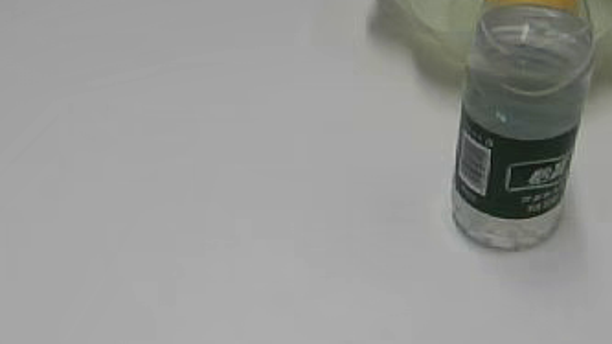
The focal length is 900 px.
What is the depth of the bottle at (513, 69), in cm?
40.8
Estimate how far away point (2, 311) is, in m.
0.436
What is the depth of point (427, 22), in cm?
55.6
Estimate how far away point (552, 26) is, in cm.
39.0
